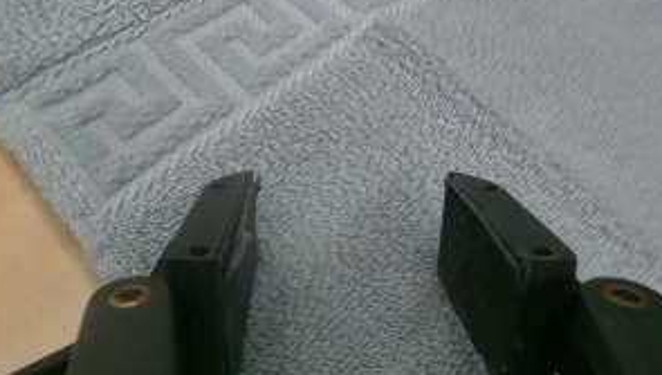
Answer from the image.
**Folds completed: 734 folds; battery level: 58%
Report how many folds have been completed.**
734 folds

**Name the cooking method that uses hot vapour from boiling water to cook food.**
Steaming

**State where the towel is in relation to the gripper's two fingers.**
Beneath and between them

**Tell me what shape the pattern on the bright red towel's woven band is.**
The towel is grey-blue, with a Greek key pattern.

**How far into the scene is the towel at (x=456, y=81), counting from the camera? Answer in inches.**
Approx. 6.4 inches

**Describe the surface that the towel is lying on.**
A plain, light tan surface

